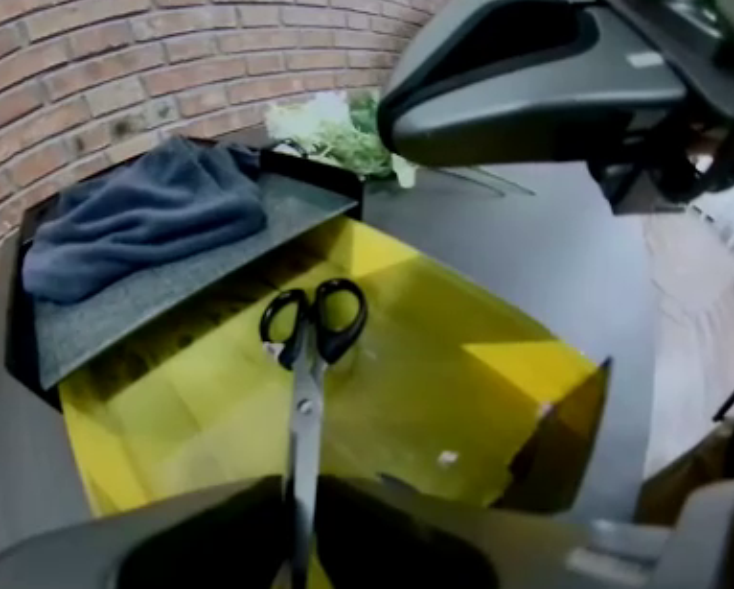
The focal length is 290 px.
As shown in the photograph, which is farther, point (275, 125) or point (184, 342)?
point (275, 125)

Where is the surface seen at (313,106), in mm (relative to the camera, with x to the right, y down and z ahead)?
(-52, -224, 316)

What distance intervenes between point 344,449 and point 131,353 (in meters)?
0.146

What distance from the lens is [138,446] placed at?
10.3 centimetres

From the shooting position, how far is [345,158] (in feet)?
1.135

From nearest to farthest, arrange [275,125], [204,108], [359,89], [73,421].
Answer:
[73,421], [275,125], [204,108], [359,89]

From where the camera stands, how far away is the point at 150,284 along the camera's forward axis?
11.4 cm

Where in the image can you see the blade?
(303,396)

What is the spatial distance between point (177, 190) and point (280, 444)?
0.152 m

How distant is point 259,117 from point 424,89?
73.5cm

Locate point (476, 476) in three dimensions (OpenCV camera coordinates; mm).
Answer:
(57, 84, 125)

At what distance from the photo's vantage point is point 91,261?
99 mm

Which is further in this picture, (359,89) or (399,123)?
(359,89)

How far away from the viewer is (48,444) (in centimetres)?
9.0

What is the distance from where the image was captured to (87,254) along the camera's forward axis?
98 millimetres

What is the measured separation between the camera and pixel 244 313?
0.179m

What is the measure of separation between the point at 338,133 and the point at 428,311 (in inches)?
10.19

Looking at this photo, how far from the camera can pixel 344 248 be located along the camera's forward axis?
0.686 ft
